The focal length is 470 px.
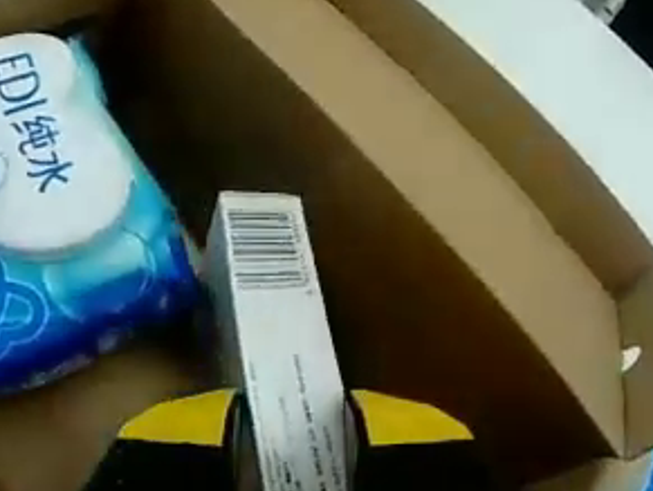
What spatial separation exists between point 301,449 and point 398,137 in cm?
11.2

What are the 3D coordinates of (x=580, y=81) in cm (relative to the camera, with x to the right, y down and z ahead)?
(30.7, -18.2, 48.1)

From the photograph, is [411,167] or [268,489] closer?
[268,489]

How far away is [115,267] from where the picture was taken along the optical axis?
134mm

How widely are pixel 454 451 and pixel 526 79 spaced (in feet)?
1.400

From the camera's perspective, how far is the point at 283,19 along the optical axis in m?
0.193

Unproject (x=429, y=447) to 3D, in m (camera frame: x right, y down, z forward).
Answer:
(0.021, 0.041, 0.087)

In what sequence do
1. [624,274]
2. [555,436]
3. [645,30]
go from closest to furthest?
[555,436] < [624,274] < [645,30]

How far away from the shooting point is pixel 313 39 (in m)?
0.197

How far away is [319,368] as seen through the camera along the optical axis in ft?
0.424

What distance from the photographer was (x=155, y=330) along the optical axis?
168 millimetres

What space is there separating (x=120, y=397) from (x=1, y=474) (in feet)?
0.186

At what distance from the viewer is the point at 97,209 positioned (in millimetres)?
130

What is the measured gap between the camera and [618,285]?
23.7 cm

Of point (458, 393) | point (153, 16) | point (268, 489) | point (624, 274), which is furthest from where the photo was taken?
point (624, 274)

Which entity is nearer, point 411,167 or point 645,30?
point 411,167

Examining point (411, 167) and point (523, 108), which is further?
point (523, 108)

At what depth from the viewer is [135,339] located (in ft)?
0.560

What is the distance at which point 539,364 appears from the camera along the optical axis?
0.418 feet

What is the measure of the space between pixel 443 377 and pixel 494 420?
0.024m

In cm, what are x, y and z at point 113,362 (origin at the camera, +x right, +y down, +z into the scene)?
(-7.9, 4.7, 16.4)

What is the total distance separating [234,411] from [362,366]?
80 mm

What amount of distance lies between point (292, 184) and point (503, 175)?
137mm
